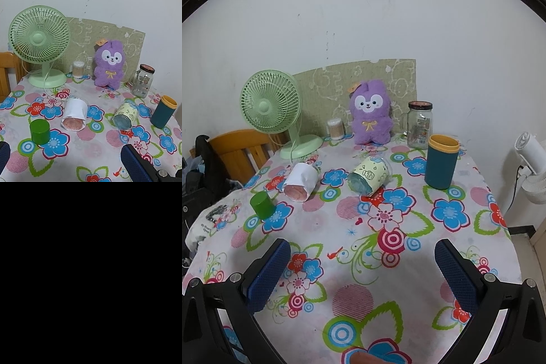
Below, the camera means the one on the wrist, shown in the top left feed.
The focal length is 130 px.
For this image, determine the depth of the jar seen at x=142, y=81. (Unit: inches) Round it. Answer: 22in
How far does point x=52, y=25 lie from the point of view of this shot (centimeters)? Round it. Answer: 38cm
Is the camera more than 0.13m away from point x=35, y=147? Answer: yes
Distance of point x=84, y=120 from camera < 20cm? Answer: no
